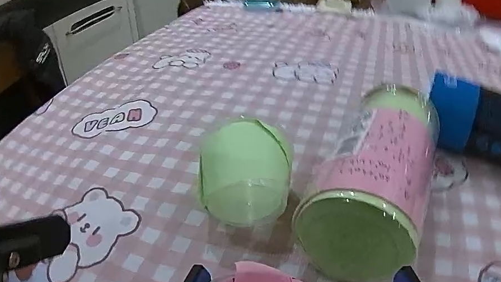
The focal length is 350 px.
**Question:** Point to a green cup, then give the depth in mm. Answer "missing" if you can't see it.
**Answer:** (246, 172), 192 millimeters

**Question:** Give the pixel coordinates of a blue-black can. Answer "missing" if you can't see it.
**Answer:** (487, 122)

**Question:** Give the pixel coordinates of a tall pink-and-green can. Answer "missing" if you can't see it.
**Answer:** (369, 189)

